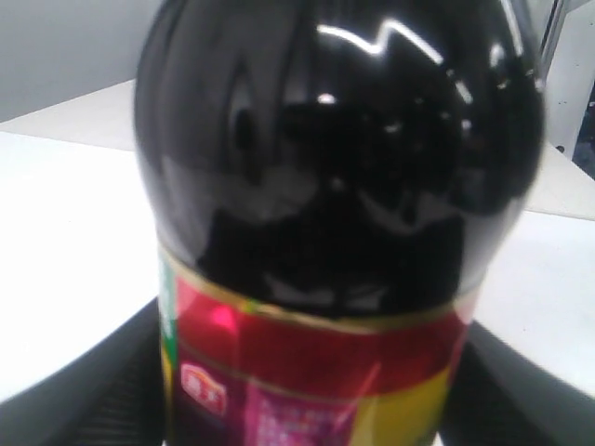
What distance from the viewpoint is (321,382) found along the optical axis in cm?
6.4

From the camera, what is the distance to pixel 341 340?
0.208 feet

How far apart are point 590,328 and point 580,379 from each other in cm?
5.0

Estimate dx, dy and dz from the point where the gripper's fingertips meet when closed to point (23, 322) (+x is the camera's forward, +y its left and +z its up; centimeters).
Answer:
(12.0, 14.3, -3.1)

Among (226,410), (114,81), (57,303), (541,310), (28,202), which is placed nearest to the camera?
(226,410)

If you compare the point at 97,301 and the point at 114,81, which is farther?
the point at 114,81

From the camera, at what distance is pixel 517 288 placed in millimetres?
305

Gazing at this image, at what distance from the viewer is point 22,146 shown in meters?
0.47

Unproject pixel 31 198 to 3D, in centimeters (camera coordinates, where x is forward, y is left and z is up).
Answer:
(36.6, 21.0, 0.3)

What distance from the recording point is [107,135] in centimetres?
52.5

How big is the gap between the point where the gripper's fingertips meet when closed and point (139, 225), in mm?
251

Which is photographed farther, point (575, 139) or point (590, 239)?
point (575, 139)

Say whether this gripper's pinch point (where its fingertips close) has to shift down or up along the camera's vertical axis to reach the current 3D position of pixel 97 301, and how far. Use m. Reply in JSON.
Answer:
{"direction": "down", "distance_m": 0.024}

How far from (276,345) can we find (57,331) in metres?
0.21

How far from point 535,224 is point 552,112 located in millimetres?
1828

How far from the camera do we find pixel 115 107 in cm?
63.9

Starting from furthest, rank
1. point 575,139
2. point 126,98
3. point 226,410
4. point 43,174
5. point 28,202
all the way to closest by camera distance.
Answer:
1. point 575,139
2. point 126,98
3. point 43,174
4. point 28,202
5. point 226,410

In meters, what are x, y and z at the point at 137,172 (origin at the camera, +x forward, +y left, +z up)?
(0.430, 0.149, 0.028)

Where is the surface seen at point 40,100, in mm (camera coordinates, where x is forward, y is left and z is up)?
(1047, 580, 230)

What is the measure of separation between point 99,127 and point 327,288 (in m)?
0.55

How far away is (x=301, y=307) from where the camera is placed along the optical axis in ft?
0.21

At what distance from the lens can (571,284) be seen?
0.31m

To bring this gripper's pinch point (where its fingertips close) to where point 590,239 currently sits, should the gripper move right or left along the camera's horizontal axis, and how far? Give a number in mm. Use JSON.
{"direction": "right", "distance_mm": 240}

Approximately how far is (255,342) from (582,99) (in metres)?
2.23

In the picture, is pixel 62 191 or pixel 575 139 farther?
pixel 575 139

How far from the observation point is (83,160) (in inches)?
17.52
